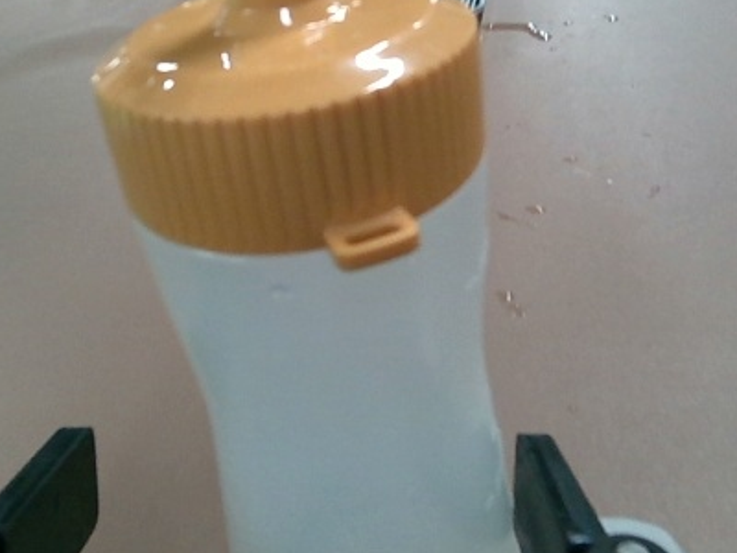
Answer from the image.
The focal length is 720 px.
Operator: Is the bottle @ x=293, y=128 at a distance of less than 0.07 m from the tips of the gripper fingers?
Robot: no
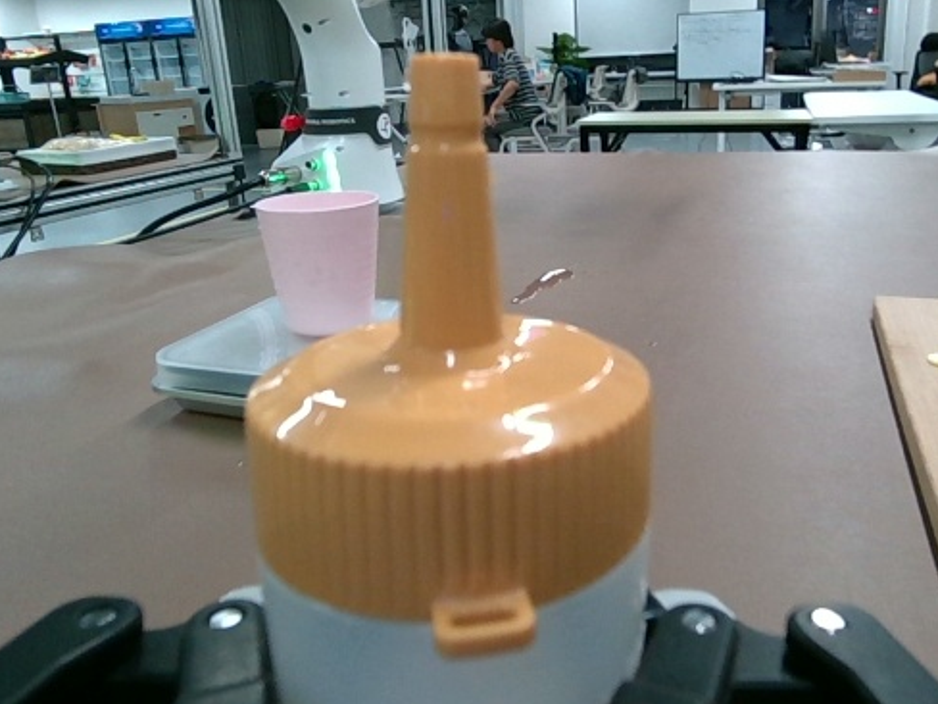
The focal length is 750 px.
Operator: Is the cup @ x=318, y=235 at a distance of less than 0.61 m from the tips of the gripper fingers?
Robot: yes
